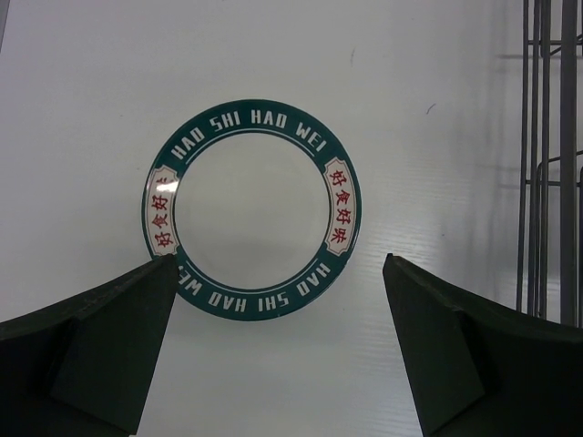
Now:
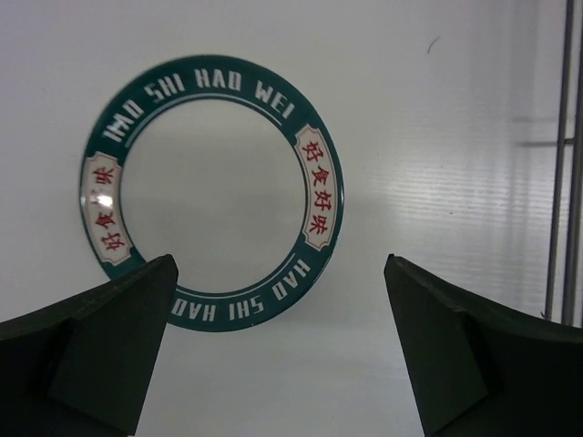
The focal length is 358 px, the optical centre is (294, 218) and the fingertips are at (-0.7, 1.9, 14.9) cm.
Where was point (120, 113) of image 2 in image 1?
[187, 137]
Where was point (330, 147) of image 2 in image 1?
[352, 175]
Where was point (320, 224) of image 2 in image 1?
[340, 235]
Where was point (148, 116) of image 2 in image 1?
[207, 141]
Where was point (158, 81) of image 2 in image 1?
[221, 116]
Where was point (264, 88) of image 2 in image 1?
[304, 128]
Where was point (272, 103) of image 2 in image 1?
[309, 139]
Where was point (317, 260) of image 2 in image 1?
[336, 264]
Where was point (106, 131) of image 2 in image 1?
[173, 150]
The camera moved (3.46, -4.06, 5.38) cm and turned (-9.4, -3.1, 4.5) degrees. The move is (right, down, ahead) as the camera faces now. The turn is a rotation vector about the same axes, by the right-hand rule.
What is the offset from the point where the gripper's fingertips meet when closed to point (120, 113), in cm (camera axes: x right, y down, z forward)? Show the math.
Match in image 1: (187, 137)
Lens distortion: small
With the camera's turn undone = (187, 137) rotated by (9.4, 3.1, -4.5) degrees = (194, 83)
Shift in x = 194 - 120 = 74 px
Pixels from centre = 194 - 294 = -100 px
Depth = (focal length * move right - pixels from centre * move ahead) / shift = (358 * 3.46 - (-100) * 5.38) / 74 = (1238.68 - (-538)) / 74 = 1776.68 / 74 = 24.0 cm
Right of the camera ≈ -11.8 cm
Down from the camera ≈ -7.2 cm
Offset = (right, down, depth) - fingertips = (-11.8, -7.2, 24.0) - (-0.7, 1.9, 14.9) = (-11.1, -9.1, 9.1) cm
Would the fingertips close on that exact spot? no
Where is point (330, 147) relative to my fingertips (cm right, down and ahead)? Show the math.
Match in image 1: (352, 175)
Lens distortion: small
With the camera's turn undone = (352, 175) rotated by (9.4, 3.1, -4.5) degrees = (368, 107)
Shift in y = 107 - 147 = -40 px
Pixels from centre = 107 - 218 = -111 px
Depth = (focal length * move down - pixels from centre * move ahead) / shift = (358 * (-4.06) - (-111) * 5.38) / (-40) = (-1453.48 - (-597.18)) / (-40) = -856.3 / (-40) = 21.4 cm
Right of the camera = (x - centre x) * depth / focal length = (330 - 294) * 21.4 / 358 = 2.2 cm
Down from the camera = (y - centre y) * depth / focal length = (147 - 218) * 21.4 / 358 = -4.2 cm
Offset = (right, down, depth) - fingertips = (2.2, -4.2, 21.4) - (-0.7, 1.9, 14.9) = (2.9, -6.1, 6.5) cm
Would the fingertips close on that exact spot? no
